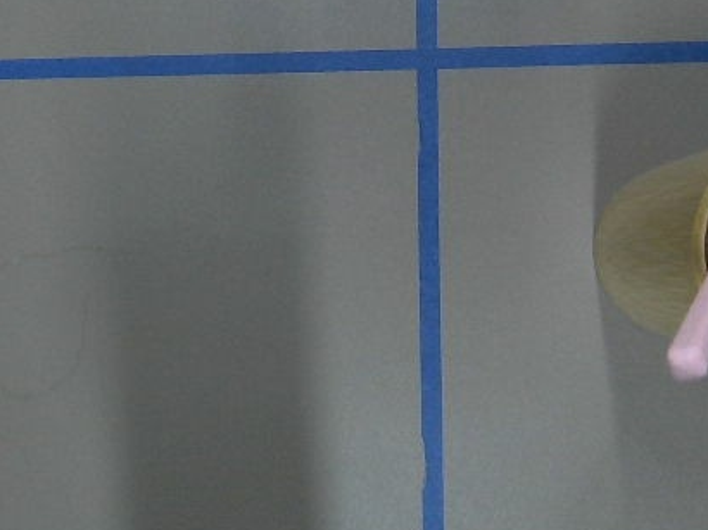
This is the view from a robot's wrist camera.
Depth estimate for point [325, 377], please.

38.3 cm or so.

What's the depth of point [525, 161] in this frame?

Roughly 37.4 cm.

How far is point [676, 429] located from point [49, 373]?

The distance is about 29.7 cm.

